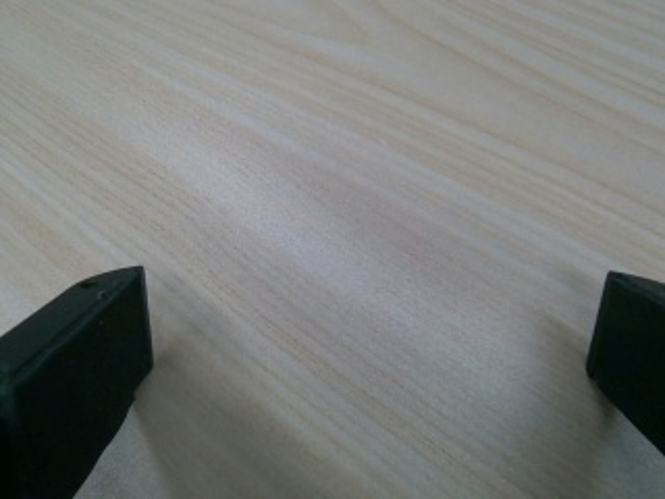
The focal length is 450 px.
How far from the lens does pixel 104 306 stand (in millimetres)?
65

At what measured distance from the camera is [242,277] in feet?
0.35

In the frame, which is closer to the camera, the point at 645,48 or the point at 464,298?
the point at 464,298

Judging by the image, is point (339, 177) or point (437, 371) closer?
point (437, 371)

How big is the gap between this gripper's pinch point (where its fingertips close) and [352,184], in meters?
0.03

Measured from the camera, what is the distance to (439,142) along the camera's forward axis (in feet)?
0.41

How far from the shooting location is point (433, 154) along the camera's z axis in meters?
0.12

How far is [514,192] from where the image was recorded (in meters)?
0.12

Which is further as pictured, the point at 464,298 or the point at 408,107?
the point at 408,107

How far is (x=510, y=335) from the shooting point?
0.10m

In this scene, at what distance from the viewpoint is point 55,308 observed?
6.5 cm

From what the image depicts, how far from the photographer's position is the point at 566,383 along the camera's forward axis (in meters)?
0.10

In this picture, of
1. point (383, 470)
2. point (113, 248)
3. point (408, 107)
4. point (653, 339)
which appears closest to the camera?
point (653, 339)

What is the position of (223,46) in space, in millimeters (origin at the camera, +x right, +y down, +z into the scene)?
(-35, -64, 142)

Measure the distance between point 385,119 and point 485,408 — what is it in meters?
0.08

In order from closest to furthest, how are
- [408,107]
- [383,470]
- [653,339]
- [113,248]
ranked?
[653,339]
[383,470]
[113,248]
[408,107]

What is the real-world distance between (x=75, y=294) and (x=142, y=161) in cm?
6.2

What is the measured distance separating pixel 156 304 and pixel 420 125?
0.09 m

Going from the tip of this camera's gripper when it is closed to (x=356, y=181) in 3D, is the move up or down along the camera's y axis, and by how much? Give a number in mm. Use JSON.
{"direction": "up", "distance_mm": 24}

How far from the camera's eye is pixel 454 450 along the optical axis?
0.09 meters

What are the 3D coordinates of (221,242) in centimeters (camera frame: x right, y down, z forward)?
(-2.7, -0.2, 11.1)

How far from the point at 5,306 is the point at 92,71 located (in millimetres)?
76

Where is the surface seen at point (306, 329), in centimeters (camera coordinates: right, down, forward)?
(-0.6, 1.8, 10.2)

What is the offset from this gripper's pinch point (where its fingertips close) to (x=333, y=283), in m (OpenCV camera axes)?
(-0.006, 0.002, -0.006)

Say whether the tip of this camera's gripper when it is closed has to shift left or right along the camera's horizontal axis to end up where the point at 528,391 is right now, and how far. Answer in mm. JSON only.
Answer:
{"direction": "right", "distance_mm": 35}

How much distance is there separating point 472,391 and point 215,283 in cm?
6.2

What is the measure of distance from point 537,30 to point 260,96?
0.305 feet
